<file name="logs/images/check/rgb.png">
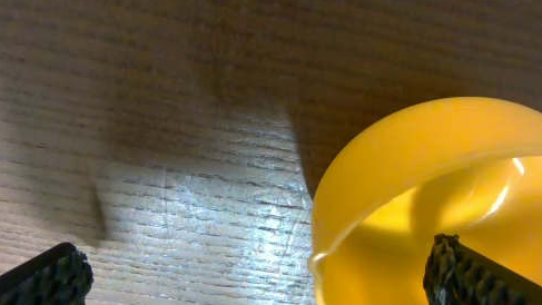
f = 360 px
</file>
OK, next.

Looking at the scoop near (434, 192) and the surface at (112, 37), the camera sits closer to the surface at (112, 37).
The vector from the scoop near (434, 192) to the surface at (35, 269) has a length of 9.8 centimeters.
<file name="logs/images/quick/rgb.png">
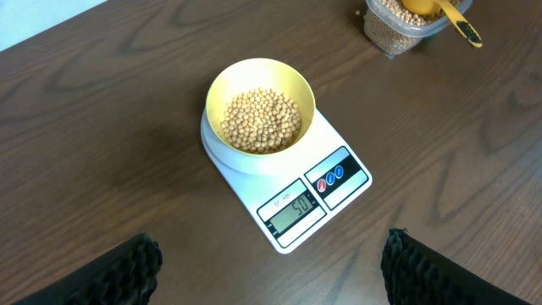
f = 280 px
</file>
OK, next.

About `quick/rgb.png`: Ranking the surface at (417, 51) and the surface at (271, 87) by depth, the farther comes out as the surface at (417, 51).
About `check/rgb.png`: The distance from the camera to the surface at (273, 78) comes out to 8.5 centimeters.
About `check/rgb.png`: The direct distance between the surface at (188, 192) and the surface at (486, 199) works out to 7.9 centimeters.
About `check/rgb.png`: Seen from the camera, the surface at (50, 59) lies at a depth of 7.9 centimeters.
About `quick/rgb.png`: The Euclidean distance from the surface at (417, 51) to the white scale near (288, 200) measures 33.4 centimeters.
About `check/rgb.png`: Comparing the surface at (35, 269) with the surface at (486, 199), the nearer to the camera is the surface at (35, 269).
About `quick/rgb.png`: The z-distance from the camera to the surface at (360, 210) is 35.2 centimeters.
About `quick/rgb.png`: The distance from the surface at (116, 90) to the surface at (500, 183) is 55.3 centimeters.
